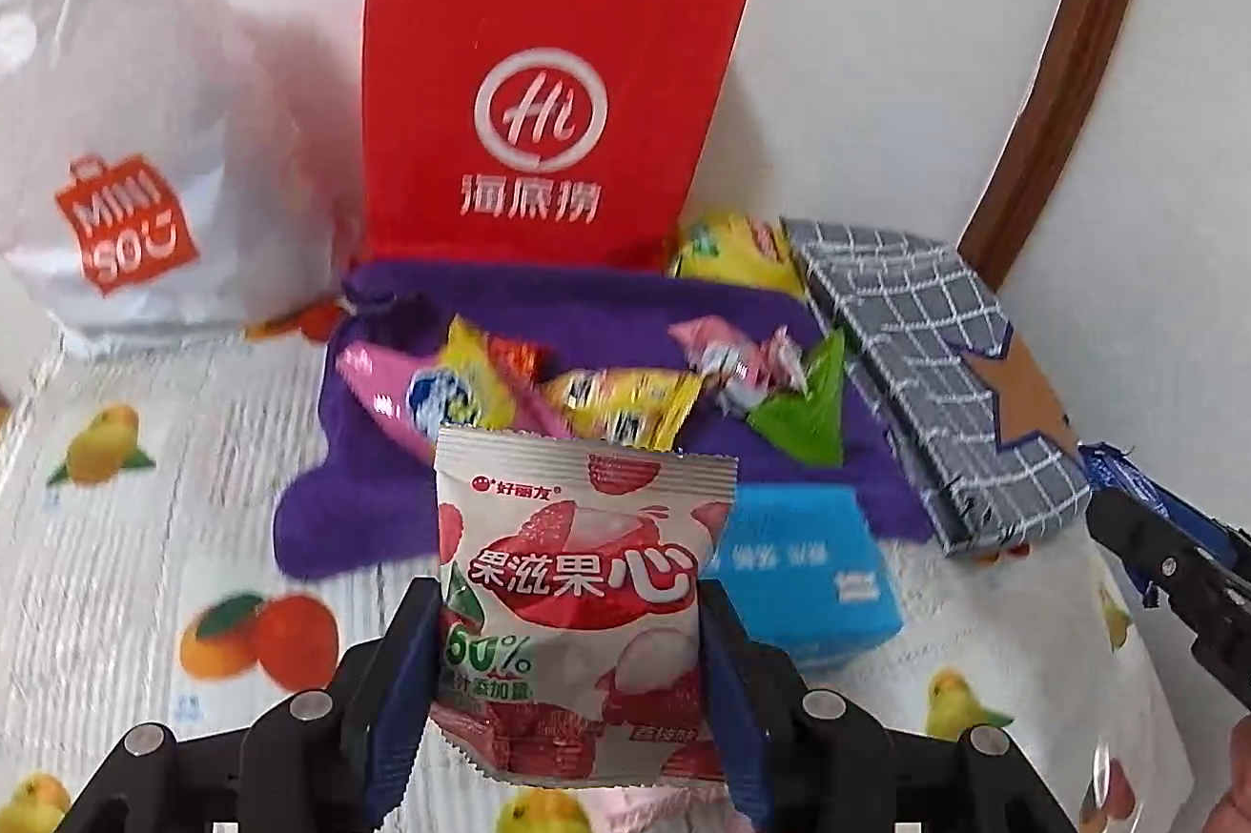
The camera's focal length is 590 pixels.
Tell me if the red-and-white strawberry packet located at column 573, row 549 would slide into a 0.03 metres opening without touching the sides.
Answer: no
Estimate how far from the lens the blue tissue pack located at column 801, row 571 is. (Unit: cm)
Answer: Its depth is about 24.5 centimetres.
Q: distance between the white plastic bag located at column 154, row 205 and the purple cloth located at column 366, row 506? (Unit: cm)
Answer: Roughly 23.3 centimetres.
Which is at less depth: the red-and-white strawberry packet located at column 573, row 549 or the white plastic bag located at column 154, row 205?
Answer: The red-and-white strawberry packet is in front.
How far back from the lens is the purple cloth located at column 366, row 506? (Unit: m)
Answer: Its depth is about 0.263 metres.
